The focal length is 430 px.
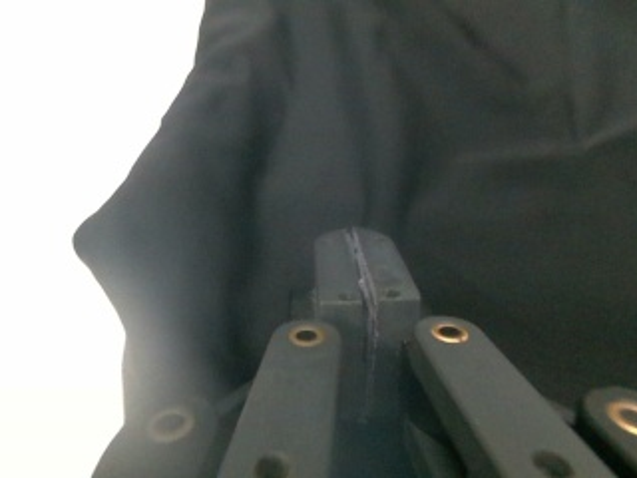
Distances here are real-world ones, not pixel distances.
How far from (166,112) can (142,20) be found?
2.35 inches

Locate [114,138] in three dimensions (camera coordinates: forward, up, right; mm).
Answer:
(163, 38, -78)

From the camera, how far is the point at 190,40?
0.598ft

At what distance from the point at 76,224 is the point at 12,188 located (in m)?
0.043

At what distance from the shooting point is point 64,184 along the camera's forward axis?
0.509 ft

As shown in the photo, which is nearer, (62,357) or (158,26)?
(62,357)

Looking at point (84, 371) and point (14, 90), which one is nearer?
point (84, 371)

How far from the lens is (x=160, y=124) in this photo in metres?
0.158

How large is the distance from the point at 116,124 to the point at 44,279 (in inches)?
2.55

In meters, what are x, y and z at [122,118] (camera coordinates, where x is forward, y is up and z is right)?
(0.167, 0.047, -0.077)

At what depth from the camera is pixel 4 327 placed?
132 mm

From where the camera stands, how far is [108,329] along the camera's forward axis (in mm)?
110

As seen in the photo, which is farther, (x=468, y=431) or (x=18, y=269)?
(x=18, y=269)

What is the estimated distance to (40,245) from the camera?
14.3 centimetres

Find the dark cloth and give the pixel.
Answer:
(536, 150)

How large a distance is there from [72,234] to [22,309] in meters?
0.029

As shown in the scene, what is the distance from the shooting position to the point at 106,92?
17.5 centimetres

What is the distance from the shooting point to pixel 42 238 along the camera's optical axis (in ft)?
0.473
